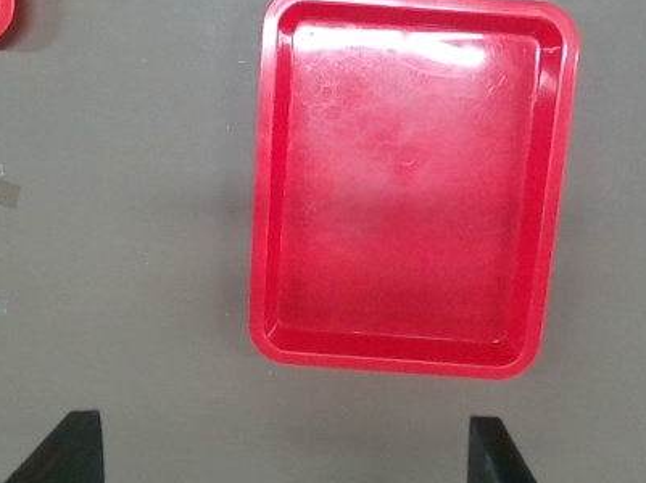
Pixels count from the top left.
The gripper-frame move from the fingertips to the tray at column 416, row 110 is 8.9 cm right, 9.5 cm up and 40.1 cm forward.
